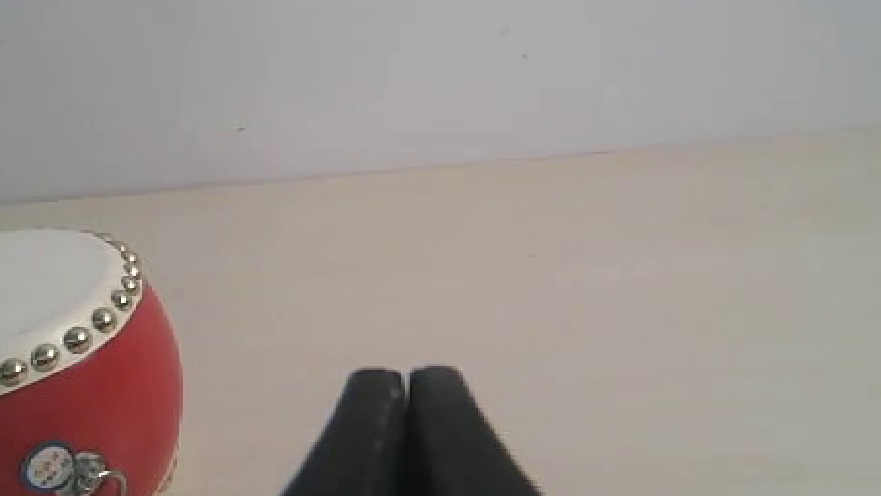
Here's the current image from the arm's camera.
What depth does the camera see the drum at x=0, y=376 at? Answer: 34.1 cm
Is the drum at x=0, y=376 sitting left or right of the fingertips? Answer: Left
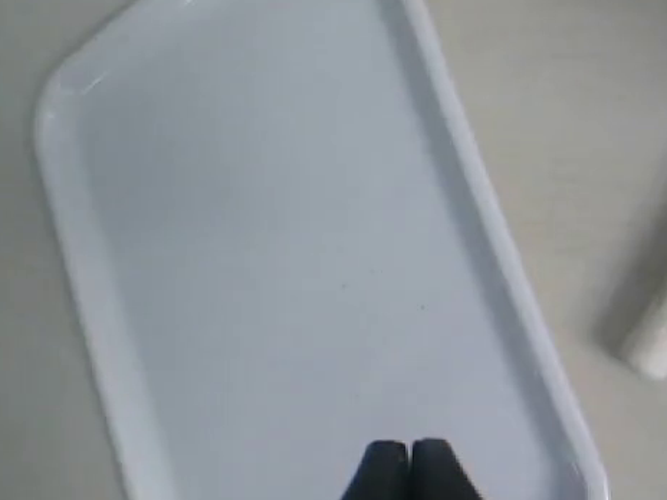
What depth does the camera see the tray at x=301, y=289 at? Answer: 26.9 cm
Is the tray at x=301, y=289 sitting left or right of the fingertips? Answer: Left
